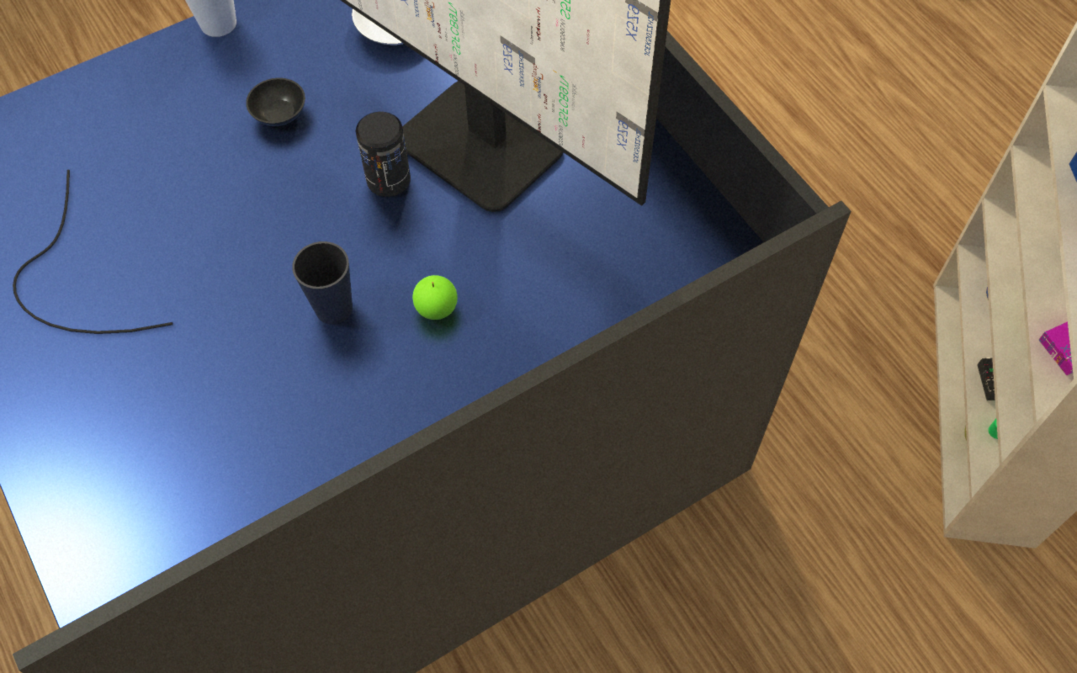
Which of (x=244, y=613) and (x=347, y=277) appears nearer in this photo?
(x=244, y=613)

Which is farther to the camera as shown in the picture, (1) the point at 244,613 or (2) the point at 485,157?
(2) the point at 485,157

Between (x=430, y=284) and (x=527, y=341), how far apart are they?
155 mm

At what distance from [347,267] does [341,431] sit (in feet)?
0.715

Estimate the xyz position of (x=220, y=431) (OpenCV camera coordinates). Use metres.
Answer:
(-0.420, 0.125, 1.530)

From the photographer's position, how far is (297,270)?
1.537 meters

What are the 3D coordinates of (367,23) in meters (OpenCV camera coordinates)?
(-0.278, -0.509, 1.880)

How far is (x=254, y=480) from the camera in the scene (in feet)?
4.903

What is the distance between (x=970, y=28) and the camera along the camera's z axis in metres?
2.749

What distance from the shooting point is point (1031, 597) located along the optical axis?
2.068 metres

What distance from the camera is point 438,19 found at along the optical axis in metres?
1.583

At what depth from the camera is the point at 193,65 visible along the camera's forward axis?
1.849 metres

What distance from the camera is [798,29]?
9.026ft

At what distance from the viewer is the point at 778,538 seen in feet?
6.971

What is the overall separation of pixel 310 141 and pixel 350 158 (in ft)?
0.237

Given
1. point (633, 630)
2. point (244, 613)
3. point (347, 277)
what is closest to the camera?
point (244, 613)

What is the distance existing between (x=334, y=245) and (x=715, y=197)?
1.863 feet
